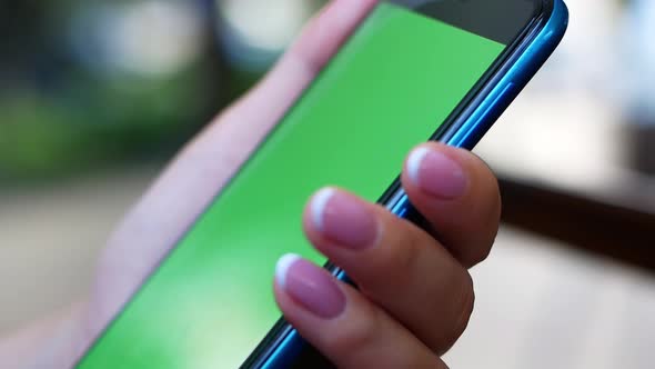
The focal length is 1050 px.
In the actual world, the surface at (461, 257) is how far from the french manicure nail seen at (310, 287)?

29 millimeters

In the actual world, the surface at (401, 247) is how far from the surface at (232, 226)?

65 millimeters

Estimate the distance between the camera and the french manicure nail seen at (310, 287).

168 millimeters

So which is further, the surface at (401, 247) or the surface at (232, 226)?

the surface at (232, 226)

From this vantage point, how far off is the surface at (237, 222)?

223 millimeters

How far away from the viewer does the surface at (461, 257) sit?

181 millimeters

